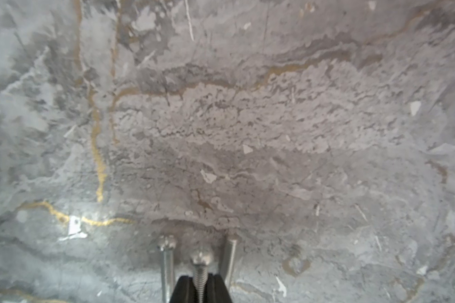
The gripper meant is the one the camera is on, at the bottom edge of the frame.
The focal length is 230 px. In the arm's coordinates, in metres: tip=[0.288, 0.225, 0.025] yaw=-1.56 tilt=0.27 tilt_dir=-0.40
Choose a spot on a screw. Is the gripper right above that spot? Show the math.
Screw: at (203, 255)
Going straight down, the gripper lands at: (202, 268)
Gap right in the picture: about 0.000 m
Gap up in the picture: about 0.005 m
Picture right, in the arm's axes = (cos(yaw), sin(yaw)) = (cos(-1.56), sin(-1.56)) = (0.011, -1.000)
Picture up, in the arm's axes = (-sin(yaw), cos(yaw)) = (1.000, 0.011)
Move = gap right * picture right + gap up * picture up = 0.000 * (0.011, -1.000) + 0.005 * (1.000, 0.011) = (0.005, 0.000) m
New position = tip + move = (0.288, 0.225) + (0.005, 0.000) = (0.293, 0.225) m
Distance to move = sqrt(0.005^2 + 0.000^2) = 0.005 m
Lined up (within 0.02 m)? 0.005 < 0.02, so yes
